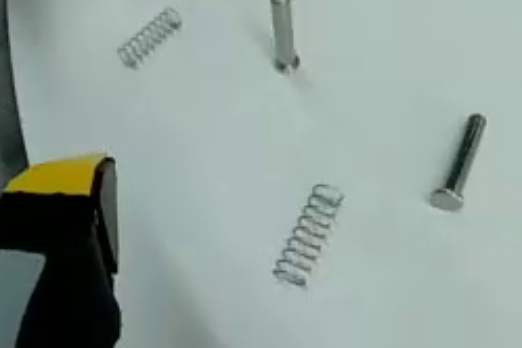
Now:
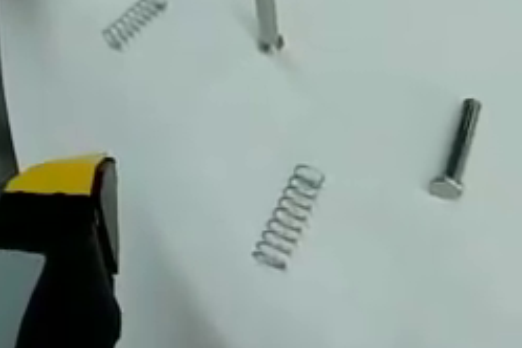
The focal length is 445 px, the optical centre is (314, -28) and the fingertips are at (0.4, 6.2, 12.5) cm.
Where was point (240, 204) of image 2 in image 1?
[251, 220]
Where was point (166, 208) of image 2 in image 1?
[174, 221]
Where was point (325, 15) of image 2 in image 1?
[336, 31]
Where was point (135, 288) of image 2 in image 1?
[140, 302]
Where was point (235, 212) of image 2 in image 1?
[246, 227]
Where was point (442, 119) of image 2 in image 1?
[446, 134]
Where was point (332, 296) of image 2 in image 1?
[336, 307]
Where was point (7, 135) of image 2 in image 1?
[20, 149]
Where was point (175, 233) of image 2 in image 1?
[180, 245]
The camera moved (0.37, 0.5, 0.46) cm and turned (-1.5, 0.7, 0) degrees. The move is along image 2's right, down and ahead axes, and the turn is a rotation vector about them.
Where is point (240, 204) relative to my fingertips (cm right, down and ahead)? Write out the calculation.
In image 1: (251, 220)
Lens distortion: too large to triangulate
Estimated depth ≈ 19.2 cm
Right of the camera ≈ -3.6 cm
Down from the camera ≈ 11.2 cm
From the fingertips = (right, down, depth) - fingertips = (-3.6, 11.2, 19.2) - (0.4, 6.2, 12.5) = (-4.0, 5.0, 6.7) cm
Would closing now pinch that exact spot? no
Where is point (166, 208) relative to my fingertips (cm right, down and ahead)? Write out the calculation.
In image 1: (174, 221)
Lens distortion: too large to triangulate
Estimated depth ≈ 18.8 cm
Right of the camera ≈ -7.3 cm
Down from the camera ≈ 11.6 cm
From the fingertips = (right, down, depth) - fingertips = (-7.3, 11.6, 18.8) - (0.4, 6.2, 12.5) = (-7.7, 5.4, 6.3) cm
Would closing now pinch that exact spot? no
